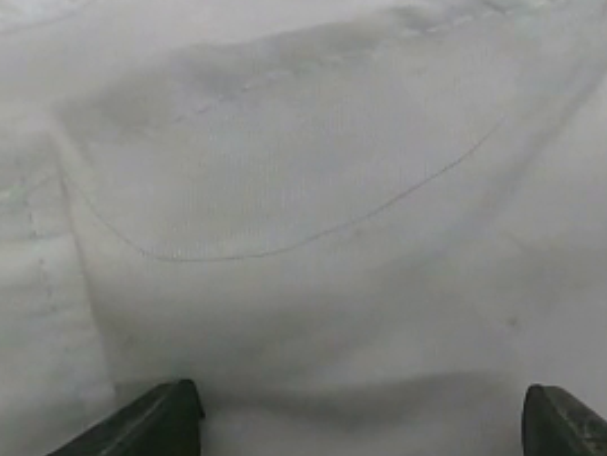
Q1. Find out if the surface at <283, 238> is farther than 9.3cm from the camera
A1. Yes.

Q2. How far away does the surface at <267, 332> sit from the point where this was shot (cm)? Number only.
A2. 14.3

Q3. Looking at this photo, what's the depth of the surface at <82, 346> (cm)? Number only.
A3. 15.0

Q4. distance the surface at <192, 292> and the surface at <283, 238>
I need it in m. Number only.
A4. 0.017

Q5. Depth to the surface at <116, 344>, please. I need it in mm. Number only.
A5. 149

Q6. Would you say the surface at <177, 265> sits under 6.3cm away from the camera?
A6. No.

